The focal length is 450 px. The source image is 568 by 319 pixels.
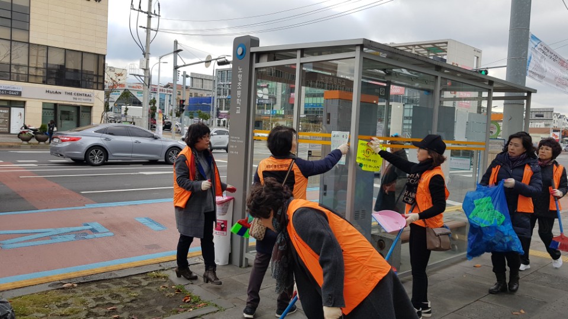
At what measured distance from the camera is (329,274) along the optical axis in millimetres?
2264

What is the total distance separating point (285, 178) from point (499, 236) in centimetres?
242

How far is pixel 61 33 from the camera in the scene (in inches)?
1335

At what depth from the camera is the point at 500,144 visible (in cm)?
801

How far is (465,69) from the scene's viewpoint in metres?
5.77

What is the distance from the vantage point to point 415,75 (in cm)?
555

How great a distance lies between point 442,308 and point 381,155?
164 cm

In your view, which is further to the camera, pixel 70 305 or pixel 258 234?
pixel 70 305

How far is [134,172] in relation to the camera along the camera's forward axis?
14336 mm

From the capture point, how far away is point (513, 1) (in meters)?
8.11

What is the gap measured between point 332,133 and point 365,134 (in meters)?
0.37

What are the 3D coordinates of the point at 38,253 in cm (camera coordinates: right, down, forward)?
(-313, 119, 572)

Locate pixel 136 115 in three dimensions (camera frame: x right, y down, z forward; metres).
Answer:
(-21.67, -6.47, 65.94)

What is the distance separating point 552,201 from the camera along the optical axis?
5.70 m

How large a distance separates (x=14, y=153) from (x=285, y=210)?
19.9 meters

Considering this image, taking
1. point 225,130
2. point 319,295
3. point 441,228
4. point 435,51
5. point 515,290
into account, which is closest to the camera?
point 319,295

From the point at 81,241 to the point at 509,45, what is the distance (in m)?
7.95

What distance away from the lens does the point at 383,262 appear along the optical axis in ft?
8.06

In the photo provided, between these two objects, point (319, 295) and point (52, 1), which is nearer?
point (319, 295)

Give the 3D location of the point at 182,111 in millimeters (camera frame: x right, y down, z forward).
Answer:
(-7136, -3350, 31594)

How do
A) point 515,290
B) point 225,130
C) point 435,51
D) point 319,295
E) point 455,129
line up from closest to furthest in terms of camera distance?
point 319,295, point 515,290, point 455,129, point 225,130, point 435,51

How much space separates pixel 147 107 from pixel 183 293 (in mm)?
25208
